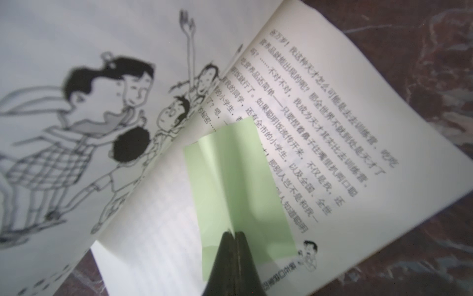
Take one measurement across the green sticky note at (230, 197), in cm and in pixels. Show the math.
Actual size ≈ 5.0 cm
Opposite edges: (195, 207), (275, 185)
Apparent size = √((275 − 195)² + (207 − 185)²) = 83 px
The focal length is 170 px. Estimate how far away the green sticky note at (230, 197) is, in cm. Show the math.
Depth = focal length × actual size ÷ apparent size = 170 × 5.0 ÷ 83 = 10.2 cm
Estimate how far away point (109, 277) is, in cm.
11.4
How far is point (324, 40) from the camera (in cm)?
9.3
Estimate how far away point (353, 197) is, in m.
0.085
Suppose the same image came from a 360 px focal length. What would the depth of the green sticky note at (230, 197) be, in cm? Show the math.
Depth = focal length × actual size ÷ apparent size = 360 × 5.0 ÷ 83 = 21.7 cm
